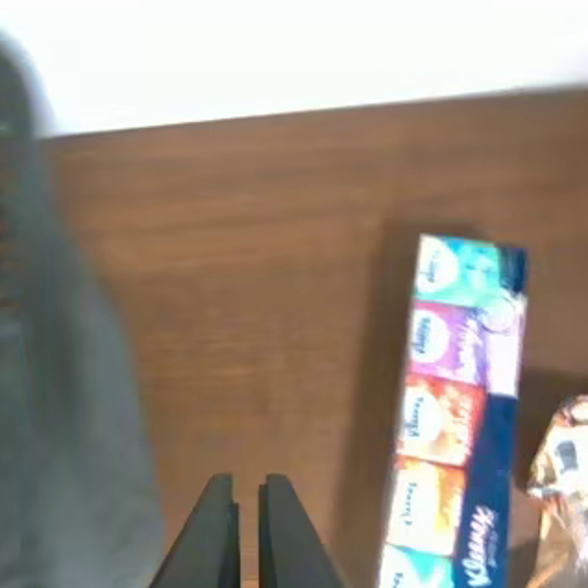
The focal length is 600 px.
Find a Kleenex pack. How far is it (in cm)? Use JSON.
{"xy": [452, 433], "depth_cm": 38.5}
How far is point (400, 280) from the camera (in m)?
0.485
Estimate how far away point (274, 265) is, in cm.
50.2
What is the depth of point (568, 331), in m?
0.455
